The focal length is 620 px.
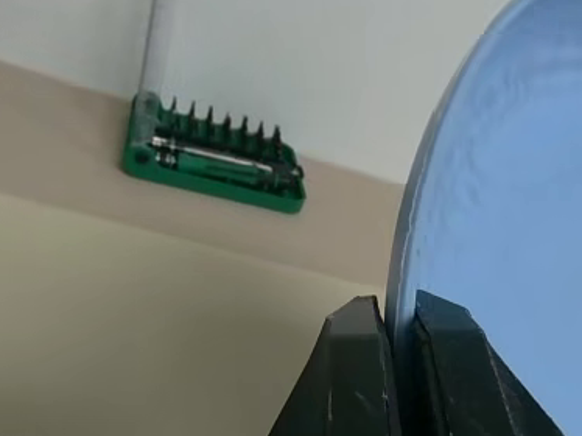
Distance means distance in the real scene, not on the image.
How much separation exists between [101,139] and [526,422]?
0.494 meters

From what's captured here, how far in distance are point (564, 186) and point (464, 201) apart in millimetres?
38

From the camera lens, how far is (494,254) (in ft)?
0.419

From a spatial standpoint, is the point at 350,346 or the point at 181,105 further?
the point at 181,105

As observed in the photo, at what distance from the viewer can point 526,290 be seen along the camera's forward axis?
0.131m

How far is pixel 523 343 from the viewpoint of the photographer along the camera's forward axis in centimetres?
12.6

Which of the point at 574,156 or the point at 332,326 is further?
the point at 574,156

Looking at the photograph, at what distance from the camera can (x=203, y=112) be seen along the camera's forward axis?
1.953 feet

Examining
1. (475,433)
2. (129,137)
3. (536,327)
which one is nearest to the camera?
(475,433)

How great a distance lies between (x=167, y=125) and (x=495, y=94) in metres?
0.425

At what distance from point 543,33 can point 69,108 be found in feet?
1.525

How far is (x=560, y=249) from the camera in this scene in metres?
0.141

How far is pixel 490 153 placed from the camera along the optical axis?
13.3 cm

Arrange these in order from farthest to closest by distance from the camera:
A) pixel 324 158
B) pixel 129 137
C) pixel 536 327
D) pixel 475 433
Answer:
pixel 324 158, pixel 129 137, pixel 536 327, pixel 475 433

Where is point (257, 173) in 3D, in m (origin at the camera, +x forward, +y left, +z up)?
(0.521, 0.027, 0.036)

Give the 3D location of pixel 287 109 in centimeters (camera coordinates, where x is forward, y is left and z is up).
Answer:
(60.0, 0.3, 10.3)

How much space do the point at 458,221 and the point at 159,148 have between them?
1.322 feet

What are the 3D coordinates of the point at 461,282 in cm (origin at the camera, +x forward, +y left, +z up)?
(11.9, -3.4, -1.3)

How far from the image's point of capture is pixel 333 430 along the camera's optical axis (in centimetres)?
6.5

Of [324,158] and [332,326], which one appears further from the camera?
[324,158]

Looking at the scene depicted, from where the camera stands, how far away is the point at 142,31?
21.72 inches

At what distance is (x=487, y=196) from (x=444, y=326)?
0.059 metres

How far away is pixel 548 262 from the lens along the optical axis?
0.452ft
